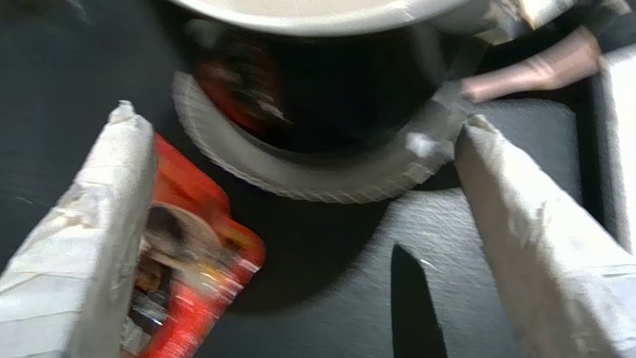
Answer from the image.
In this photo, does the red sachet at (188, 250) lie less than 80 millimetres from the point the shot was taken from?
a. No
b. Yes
a
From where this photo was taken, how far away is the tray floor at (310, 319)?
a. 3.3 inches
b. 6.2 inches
b
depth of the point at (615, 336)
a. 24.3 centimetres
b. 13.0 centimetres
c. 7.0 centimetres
c
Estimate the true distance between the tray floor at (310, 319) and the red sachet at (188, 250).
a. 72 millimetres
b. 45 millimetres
b
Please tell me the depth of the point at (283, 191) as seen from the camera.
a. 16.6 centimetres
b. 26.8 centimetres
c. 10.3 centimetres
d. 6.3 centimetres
a
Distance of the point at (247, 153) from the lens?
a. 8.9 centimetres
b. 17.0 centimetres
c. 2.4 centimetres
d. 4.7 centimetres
b
